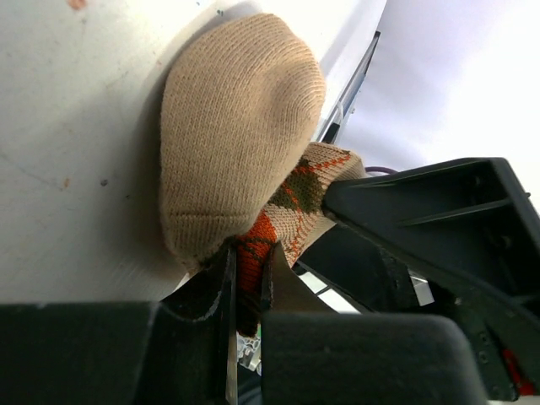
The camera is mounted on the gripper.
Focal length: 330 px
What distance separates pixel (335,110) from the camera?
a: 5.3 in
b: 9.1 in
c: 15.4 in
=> c: 15.4 in
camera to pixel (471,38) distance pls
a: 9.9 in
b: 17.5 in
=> b: 17.5 in
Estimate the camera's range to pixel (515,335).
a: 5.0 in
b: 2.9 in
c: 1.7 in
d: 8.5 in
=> a: 5.0 in
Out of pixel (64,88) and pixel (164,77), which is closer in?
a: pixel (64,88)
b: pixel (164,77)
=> a: pixel (64,88)
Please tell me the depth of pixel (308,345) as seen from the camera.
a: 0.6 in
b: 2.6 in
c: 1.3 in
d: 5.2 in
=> c: 1.3 in
